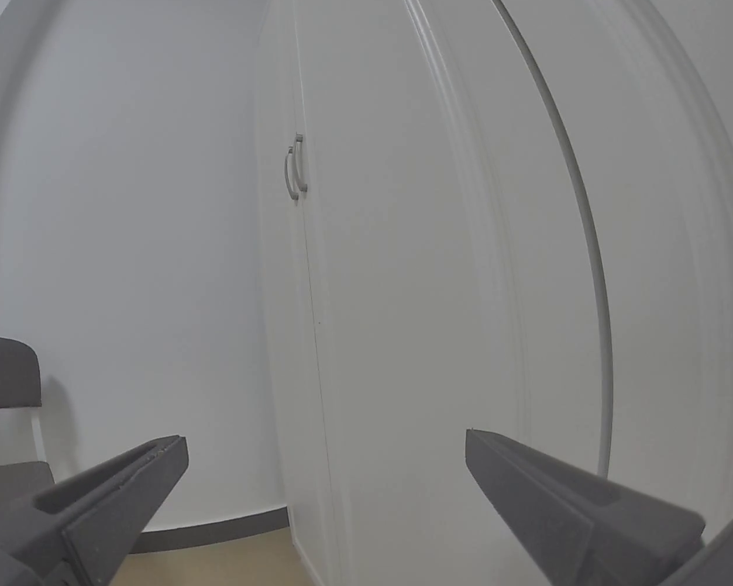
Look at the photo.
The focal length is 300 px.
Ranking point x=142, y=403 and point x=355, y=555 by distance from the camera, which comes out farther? point x=142, y=403
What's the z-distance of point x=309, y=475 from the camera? roughly 55 centimetres
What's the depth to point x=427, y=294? roughly 25 centimetres
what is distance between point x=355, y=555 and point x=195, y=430 roughly 72 centimetres
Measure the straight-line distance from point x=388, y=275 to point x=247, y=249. roughly 85 centimetres
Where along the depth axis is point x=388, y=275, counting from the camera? roughly 30 centimetres
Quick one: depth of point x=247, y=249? roughly 101 centimetres
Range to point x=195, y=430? roughly 85 centimetres
